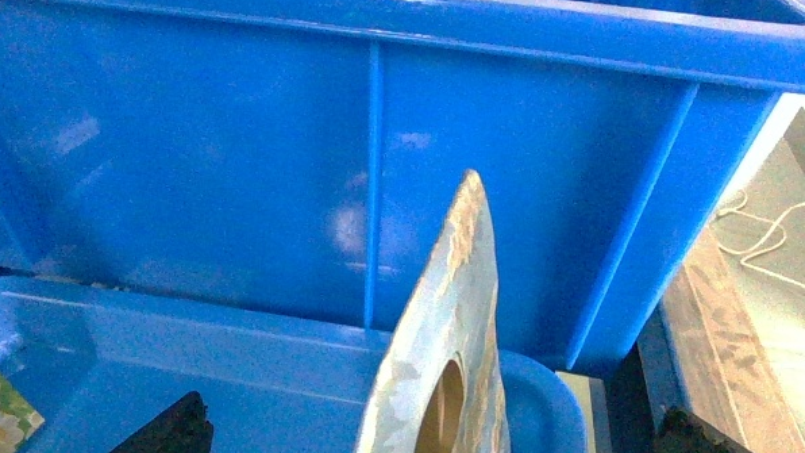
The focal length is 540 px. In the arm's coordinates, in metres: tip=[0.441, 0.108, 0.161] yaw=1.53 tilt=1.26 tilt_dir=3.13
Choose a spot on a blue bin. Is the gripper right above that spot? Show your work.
Blue bin: pixel (193, 127)
Where the gripper would land: (432, 412)
Error right in the picture: about -0.085 m
Error up in the picture: about 0.132 m
Picture right, in the arm's axes = (cos(yaw), sin(yaw)) = (cos(1.53), sin(1.53)) = (0.041, 0.999)
Picture up, in the arm's axes = (-sin(yaw), cos(yaw)) = (-0.999, 0.041)
Move = error right * picture right + error up * picture up = -0.085 * (0.041, 0.999) + 0.132 * (-0.999, 0.041) = (-0.135, -0.080) m
New position = tip + move = (0.441, 0.108) + (-0.135, -0.080) = (0.306, 0.028) m
Distance to move = sqrt((-0.135)^2 + (-0.080)^2) = 0.157 m
Lined up (within 0.02 m)? 0.157 >= 0.02, so no
